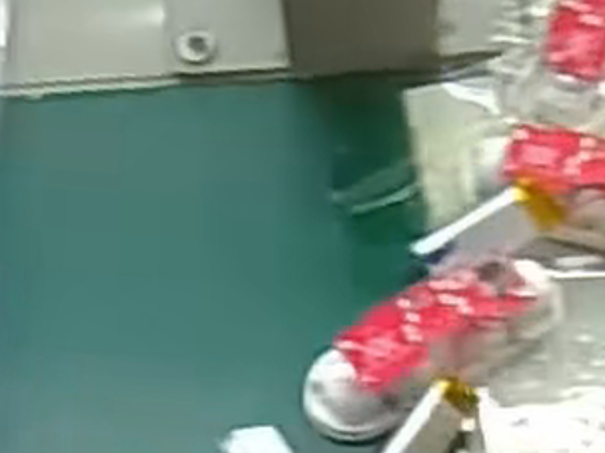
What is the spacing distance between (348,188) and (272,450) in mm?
73

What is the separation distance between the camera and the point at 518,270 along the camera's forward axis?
0.345m

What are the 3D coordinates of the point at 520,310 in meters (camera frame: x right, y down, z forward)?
(0.049, 0.019, 0.341)

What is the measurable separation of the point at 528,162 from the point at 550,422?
60mm

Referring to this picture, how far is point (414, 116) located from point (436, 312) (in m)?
0.066

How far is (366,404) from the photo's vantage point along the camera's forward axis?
342 mm

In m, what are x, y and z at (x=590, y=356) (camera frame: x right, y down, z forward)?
(0.067, 0.030, 0.353)

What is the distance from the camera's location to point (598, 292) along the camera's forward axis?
362 mm

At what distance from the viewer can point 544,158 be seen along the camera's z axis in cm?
35.2

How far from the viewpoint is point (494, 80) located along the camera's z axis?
0.386 m

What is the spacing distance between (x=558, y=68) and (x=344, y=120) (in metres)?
0.058

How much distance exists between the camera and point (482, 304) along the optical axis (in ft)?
1.111

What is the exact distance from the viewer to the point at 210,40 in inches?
15.38

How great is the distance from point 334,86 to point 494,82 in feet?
0.136

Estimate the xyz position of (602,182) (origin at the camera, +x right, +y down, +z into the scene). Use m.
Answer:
(0.069, -0.010, 0.350)

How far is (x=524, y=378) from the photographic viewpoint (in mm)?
350

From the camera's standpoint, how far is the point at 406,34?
0.372 m
